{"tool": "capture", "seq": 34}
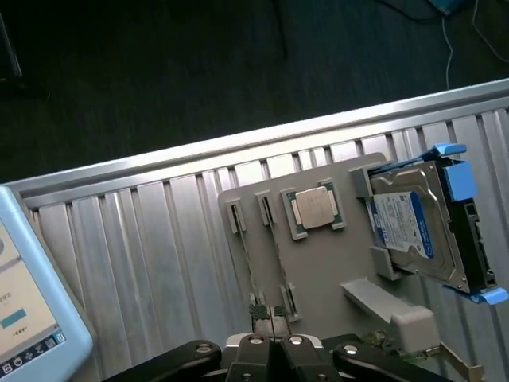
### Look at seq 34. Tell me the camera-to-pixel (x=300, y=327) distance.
35.8 centimeters

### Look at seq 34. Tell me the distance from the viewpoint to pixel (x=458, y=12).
130.7 centimeters

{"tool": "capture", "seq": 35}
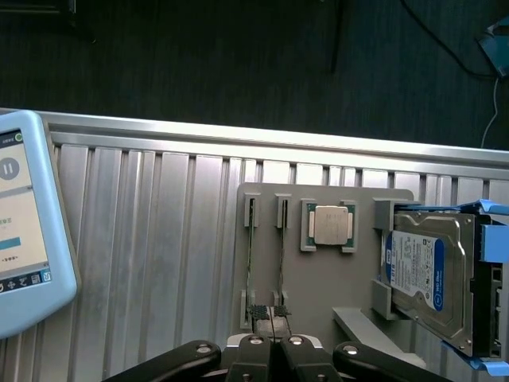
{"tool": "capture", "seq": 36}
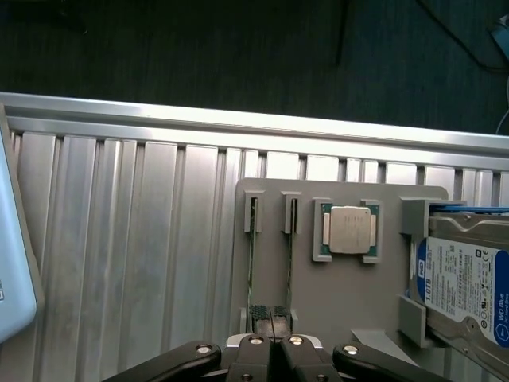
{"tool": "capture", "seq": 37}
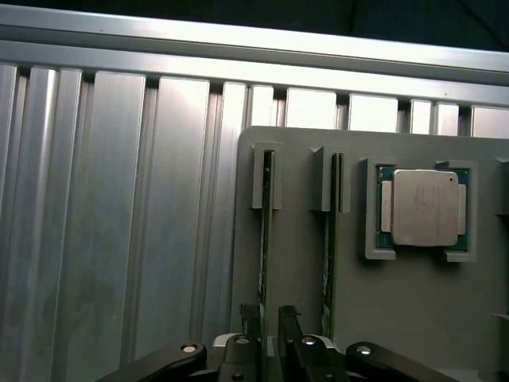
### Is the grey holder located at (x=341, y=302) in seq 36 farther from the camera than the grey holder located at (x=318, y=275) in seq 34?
No

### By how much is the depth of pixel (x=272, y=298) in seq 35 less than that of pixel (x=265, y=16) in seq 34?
90.5 centimeters

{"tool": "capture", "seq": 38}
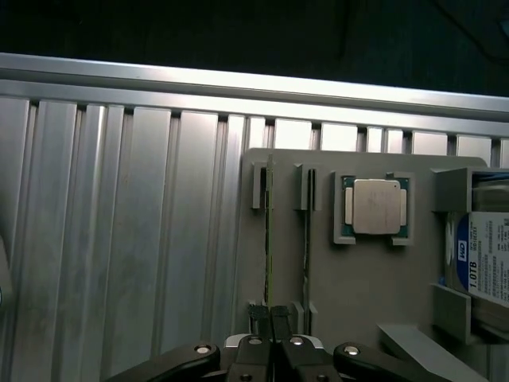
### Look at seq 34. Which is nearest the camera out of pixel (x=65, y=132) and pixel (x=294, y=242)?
Pixel (x=294, y=242)

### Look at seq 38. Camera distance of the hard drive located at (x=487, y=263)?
20.6 centimeters

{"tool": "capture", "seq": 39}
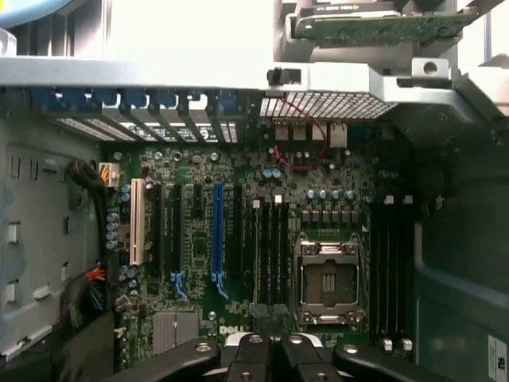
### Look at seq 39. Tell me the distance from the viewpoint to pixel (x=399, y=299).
32.9 centimeters

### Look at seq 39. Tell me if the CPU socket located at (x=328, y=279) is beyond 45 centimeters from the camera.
No

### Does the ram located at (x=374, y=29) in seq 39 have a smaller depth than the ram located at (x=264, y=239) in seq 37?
No

